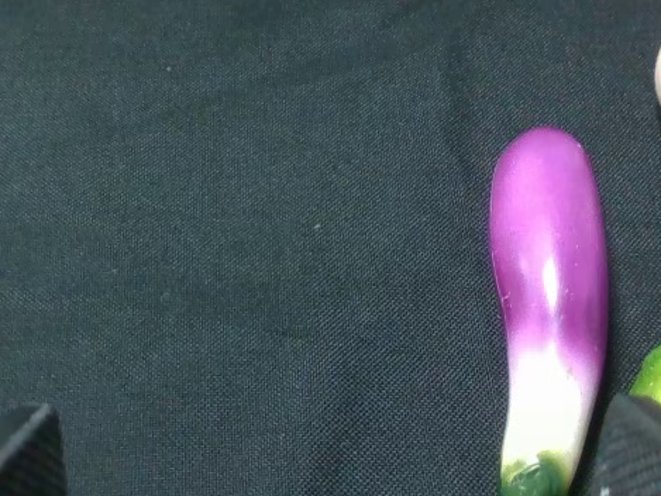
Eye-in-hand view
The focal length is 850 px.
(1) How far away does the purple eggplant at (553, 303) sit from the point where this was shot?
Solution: It's about 36.1 cm away.
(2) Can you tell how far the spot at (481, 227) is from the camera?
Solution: 42.3 cm, roughly.
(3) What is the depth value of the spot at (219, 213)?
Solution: The spot at (219, 213) sits about 42.5 cm away.
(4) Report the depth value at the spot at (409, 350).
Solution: Its depth is about 38.8 cm.
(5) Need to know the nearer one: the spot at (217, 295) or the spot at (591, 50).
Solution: The spot at (217, 295) is closest.
